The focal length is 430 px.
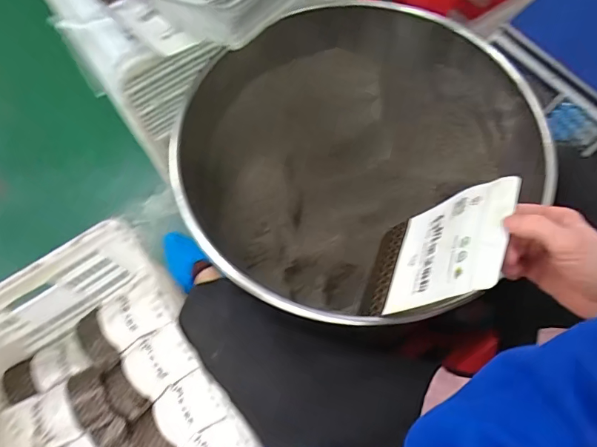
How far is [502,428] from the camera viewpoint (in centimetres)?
24.8

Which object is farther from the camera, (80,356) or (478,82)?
(80,356)

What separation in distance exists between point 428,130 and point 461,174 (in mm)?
117

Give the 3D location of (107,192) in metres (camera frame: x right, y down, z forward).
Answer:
(-0.478, -0.077, 1.087)

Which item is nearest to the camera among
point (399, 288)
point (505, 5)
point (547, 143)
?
point (399, 288)

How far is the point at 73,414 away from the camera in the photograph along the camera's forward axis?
0.832 meters

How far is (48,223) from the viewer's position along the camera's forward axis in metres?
1.111

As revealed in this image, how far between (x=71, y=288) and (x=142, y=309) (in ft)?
0.465

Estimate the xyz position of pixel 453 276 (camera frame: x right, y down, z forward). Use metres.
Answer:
(0.150, 0.051, 0.418)

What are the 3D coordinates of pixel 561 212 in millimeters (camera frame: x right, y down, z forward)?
(245, -11, 404)

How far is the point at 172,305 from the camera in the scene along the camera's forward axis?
0.694 m

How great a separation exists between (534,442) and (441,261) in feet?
0.788

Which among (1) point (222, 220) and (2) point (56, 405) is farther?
(2) point (56, 405)

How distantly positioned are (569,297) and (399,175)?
19.35 inches

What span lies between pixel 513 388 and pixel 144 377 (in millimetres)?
772

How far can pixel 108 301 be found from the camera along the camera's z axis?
0.928m

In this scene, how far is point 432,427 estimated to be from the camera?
0.293 meters

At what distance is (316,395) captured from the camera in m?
0.503

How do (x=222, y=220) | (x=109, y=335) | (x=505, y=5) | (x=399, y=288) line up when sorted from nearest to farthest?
(x=399, y=288)
(x=222, y=220)
(x=109, y=335)
(x=505, y=5)

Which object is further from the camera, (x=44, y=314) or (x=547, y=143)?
(x=44, y=314)

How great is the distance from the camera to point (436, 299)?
0.423 m

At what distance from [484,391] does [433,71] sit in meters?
0.666

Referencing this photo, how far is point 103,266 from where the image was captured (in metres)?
0.855
